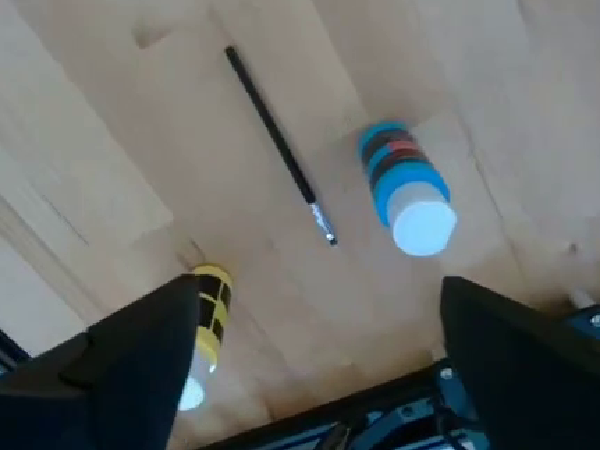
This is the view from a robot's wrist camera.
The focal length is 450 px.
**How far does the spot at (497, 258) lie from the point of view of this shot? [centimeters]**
31.6 centimetres.

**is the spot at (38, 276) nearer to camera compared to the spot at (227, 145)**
No.

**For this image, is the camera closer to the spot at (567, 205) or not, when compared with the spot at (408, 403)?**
Yes.

